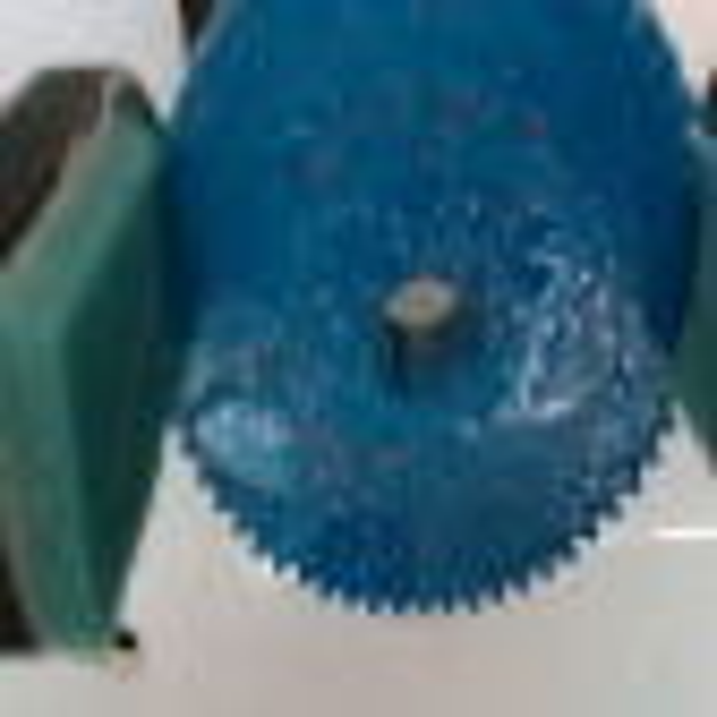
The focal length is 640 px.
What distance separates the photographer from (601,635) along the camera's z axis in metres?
0.391

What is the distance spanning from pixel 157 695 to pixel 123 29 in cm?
43.1

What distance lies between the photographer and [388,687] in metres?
0.397

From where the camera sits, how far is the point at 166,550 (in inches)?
14.36

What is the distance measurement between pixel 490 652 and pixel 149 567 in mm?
226

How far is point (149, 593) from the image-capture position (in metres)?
0.374

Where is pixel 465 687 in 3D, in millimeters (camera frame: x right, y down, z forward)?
(70, 220, 398)

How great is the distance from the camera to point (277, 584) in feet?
1.229

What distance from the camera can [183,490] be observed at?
1.167 ft

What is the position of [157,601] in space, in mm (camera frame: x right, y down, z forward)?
(-128, 152, 376)

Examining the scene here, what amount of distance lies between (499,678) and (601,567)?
10.5 centimetres

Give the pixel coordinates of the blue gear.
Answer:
(413, 345)

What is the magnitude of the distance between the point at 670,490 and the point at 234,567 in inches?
10.56

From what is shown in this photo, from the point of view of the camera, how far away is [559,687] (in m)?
0.401

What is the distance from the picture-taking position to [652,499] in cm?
36.2
